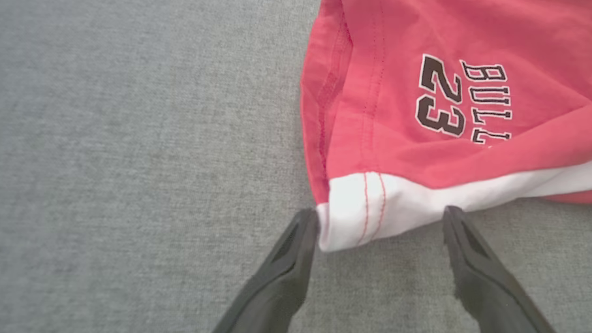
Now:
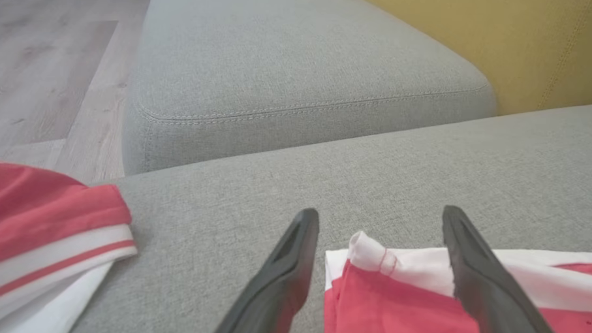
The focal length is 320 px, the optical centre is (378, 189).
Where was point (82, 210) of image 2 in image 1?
out of view
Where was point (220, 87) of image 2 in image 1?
out of view
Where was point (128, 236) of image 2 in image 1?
out of view
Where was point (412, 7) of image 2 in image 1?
out of view
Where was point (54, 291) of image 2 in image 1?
out of view
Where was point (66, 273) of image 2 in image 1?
out of view
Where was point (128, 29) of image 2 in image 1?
out of view
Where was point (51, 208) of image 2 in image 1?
out of view
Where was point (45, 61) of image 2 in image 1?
out of view
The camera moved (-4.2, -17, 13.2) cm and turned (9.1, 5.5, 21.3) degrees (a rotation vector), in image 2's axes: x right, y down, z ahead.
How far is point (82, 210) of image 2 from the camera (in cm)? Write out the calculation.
In image 1: out of view, so can't triangulate
Depth by eye: about 14.9 cm
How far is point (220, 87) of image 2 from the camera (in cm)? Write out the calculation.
In image 1: out of view, so can't triangulate
Depth by eye: about 37.4 cm
